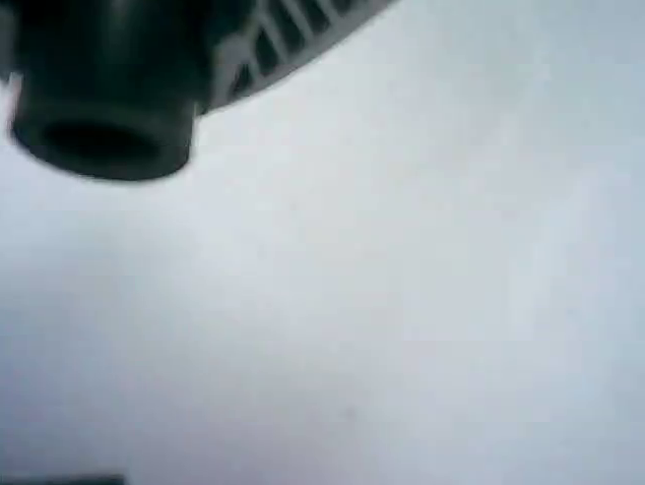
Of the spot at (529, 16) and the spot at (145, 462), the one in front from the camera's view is the spot at (529, 16).
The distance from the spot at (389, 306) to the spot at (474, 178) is 0.056 meters.
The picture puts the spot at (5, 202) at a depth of 0.165 meters.
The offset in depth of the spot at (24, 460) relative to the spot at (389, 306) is 0.036 meters.
